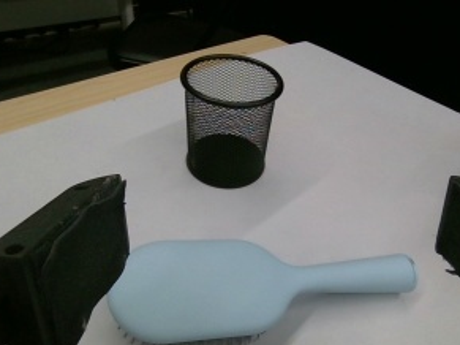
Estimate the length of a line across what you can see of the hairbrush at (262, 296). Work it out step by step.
Physical size ≈ 5.8 cm
Edges: (261, 247), (263, 331)
Apparent size = √((263 - 261)² + (331 - 247)²) = 84 px
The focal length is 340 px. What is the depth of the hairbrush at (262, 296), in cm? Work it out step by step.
Depth = focal length · physical size / apparent size = 340 · 5.8 / 84 = 23.5 cm
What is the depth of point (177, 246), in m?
0.238
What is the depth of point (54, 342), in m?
0.068
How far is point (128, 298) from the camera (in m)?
0.203
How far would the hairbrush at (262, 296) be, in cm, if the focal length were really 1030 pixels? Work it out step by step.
Depth = focal length · physical size / apparent size = 1030 · 5.8 / 84 = 71.1 cm
